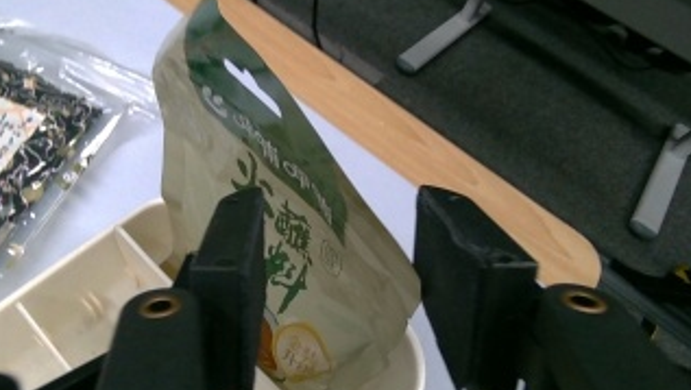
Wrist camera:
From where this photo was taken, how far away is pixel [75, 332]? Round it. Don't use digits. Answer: Nine inches
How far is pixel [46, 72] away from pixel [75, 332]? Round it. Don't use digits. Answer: Seven inches
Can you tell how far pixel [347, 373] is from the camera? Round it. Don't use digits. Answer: Six inches
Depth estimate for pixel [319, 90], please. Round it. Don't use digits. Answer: Fifteen inches
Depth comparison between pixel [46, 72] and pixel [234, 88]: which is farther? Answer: Pixel [46, 72]
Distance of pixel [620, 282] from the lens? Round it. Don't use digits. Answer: Forty-seven inches
